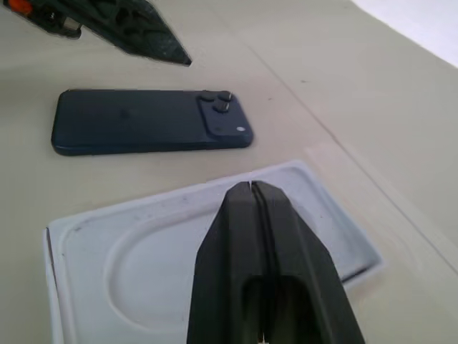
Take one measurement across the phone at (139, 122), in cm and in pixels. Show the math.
Real size ≈ 16.4 cm
Opposite edges: (54, 122), (247, 122)
Size in the image = 247 − 54 = 193 px
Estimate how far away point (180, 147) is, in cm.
23.3
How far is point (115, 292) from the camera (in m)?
0.149
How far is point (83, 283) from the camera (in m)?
0.149
